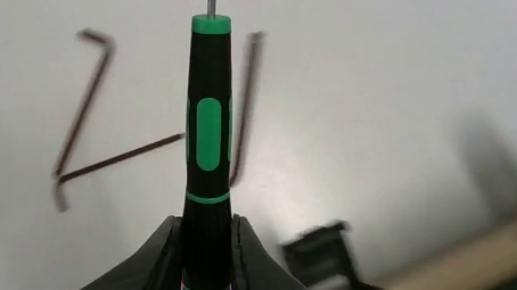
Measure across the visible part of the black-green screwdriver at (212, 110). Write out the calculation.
True size ≈ 1.2 cm
Opposite edges: (187, 110), (230, 110)
Apparent size = 230 − 187 = 43 px
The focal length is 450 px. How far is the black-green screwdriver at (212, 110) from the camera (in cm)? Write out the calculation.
Distance from the camera = focal length × true size / apparent size = 450 × 1.2 / 43 = 12.6 cm
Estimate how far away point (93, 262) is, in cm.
45.1
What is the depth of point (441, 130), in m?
0.485
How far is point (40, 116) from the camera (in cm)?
46.8
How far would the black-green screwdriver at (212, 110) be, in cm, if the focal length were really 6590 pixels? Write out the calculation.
Distance from the camera = focal length × true size / apparent size = 6590 × 1.2 / 43 = 183.9 cm
